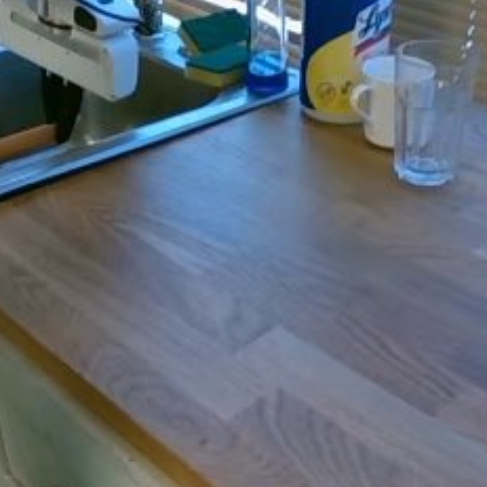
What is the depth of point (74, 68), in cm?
96.8
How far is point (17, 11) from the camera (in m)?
0.986
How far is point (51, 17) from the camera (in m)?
0.924
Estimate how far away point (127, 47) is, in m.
0.938
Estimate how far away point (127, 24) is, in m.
0.928
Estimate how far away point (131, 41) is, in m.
0.944
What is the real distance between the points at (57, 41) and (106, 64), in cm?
8.2
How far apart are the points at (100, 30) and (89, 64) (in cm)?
6.0
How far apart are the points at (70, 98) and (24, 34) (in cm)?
9.0
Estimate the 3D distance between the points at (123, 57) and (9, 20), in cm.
17.1
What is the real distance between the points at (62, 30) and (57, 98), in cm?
9.9
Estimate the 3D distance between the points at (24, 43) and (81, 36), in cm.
11.1
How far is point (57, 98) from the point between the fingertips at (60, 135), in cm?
6.0
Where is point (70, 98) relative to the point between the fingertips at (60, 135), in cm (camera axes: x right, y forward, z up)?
2.6, -5.0, 4.0
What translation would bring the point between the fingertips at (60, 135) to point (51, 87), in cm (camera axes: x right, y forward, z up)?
0.1, -4.4, 5.3
